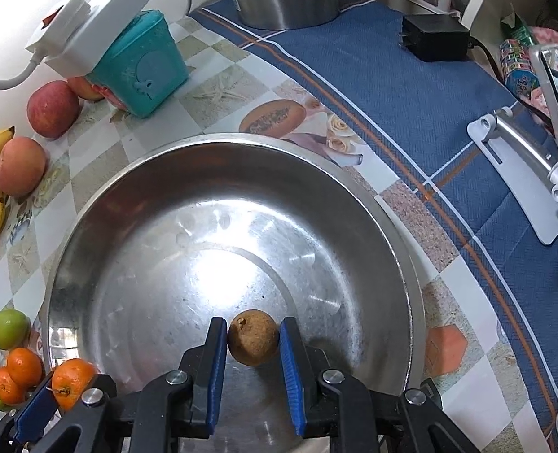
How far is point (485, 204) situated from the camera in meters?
0.15

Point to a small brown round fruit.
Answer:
(253, 338)

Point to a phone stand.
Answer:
(521, 162)

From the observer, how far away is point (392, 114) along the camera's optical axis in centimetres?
18.8

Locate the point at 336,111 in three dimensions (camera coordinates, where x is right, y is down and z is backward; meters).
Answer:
(0.045, -0.088, -0.195)

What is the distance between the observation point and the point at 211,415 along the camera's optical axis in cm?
6.0

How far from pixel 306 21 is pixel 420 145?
0.19 meters

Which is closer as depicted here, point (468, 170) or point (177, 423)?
point (177, 423)

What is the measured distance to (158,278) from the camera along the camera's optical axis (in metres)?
0.17

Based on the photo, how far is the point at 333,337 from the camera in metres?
0.14

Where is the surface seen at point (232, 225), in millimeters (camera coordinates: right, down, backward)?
(-29, -1, -171)

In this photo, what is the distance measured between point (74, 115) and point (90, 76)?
5.26 inches

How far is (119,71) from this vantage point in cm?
16.9

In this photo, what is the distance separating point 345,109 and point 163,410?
8.37 inches

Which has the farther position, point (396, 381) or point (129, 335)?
point (129, 335)

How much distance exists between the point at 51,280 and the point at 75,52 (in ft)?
0.54

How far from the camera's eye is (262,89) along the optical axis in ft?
0.70

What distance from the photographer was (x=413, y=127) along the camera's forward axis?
18.2 centimetres

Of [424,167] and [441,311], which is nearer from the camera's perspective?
[441,311]
